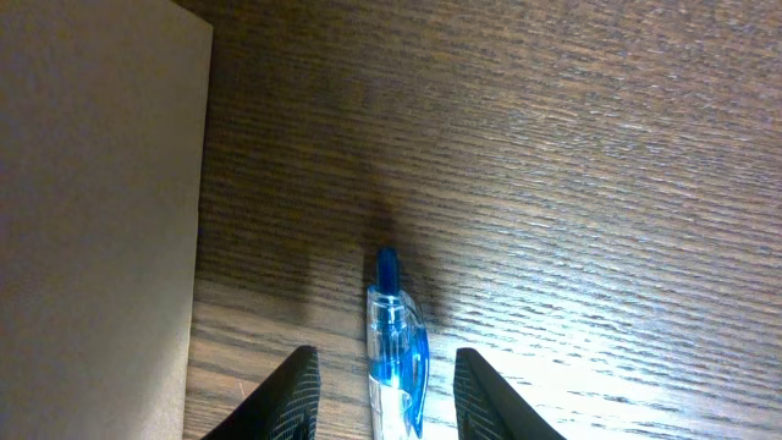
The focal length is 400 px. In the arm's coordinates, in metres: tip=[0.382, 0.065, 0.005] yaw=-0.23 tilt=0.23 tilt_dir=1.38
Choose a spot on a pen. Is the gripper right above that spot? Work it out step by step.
Pen: at (397, 341)
Where the gripper would land: (387, 345)
Error right in the picture ≈ 0.003 m
Error up in the picture ≈ 0.002 m
Picture right, in the arm's axes = (cos(yaw), sin(yaw)) = (cos(-0.23), sin(-0.23)) = (0.974, -0.228)
Picture up, in the arm's axes = (-sin(yaw), cos(yaw)) = (0.228, 0.974)
Move = error right × picture right + error up × picture up = 0.003 × (0.974, -0.228) + 0.002 × (0.228, 0.974) = (0.003, 0.001) m
New position = tip + move = (0.382, 0.065) + (0.003, 0.001) = (0.385, 0.066) m
Distance to move = √(0.003² + 0.001²) = 0.003 m
Lined up (within 0.02 m)? 0.003 < 0.02, so yes
